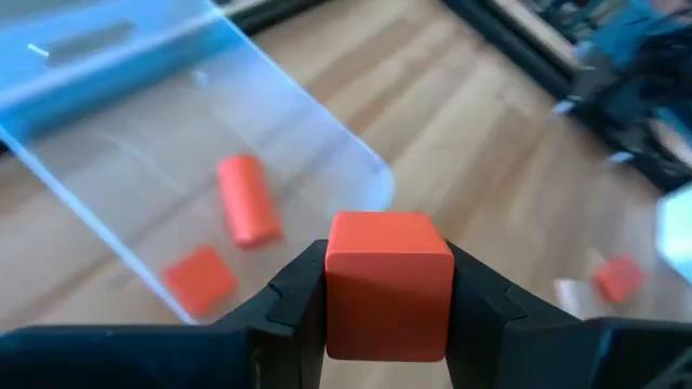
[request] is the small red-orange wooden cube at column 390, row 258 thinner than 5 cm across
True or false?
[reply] True
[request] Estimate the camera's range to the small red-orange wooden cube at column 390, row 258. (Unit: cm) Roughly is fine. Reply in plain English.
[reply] In camera coordinates, the small red-orange wooden cube at column 390, row 258 has a depth of 8 cm.
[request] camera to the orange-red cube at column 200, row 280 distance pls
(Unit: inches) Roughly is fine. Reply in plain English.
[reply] The camera sees the orange-red cube at column 200, row 280 at a depth of 8 in.
